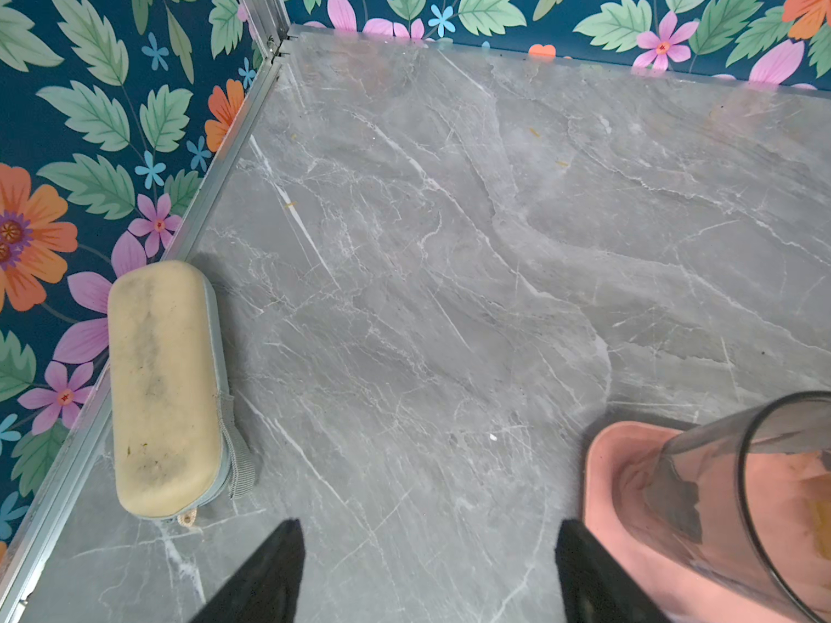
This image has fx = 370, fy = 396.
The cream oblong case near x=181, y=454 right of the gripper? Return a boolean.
false
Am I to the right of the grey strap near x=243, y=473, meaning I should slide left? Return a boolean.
true
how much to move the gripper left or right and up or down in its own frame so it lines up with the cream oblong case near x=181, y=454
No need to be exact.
Shift 16 cm left and 9 cm down.
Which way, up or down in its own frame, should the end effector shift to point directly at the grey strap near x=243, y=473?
It's down.
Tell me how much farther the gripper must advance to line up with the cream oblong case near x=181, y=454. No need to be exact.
About 12 cm, forward only.
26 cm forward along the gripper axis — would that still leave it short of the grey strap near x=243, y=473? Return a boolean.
false
